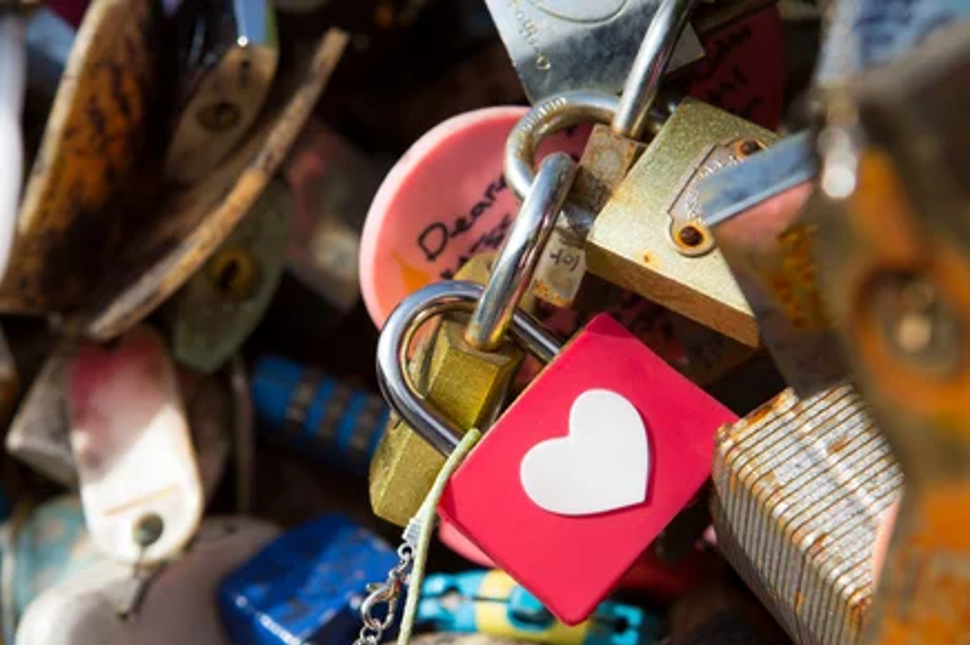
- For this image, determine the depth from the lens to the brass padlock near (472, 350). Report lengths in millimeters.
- 349 mm
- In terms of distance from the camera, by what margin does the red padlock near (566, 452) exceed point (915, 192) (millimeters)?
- 104 mm
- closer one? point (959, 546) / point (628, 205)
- point (959, 546)
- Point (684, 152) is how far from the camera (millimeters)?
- 341 mm
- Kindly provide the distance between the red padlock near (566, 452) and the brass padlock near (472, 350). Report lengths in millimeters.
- 24 mm
